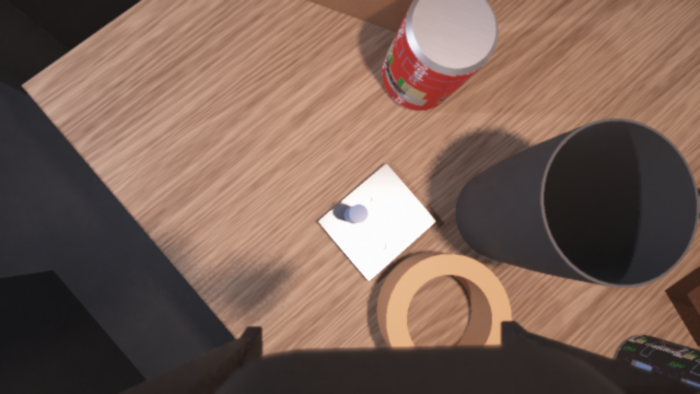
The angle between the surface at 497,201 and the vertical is 2°.
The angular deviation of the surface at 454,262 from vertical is 90°.
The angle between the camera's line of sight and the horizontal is 82°.
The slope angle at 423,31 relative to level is 0°.
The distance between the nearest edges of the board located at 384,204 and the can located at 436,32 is 5.9 centimeters.
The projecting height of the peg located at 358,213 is 4.4 centimeters.
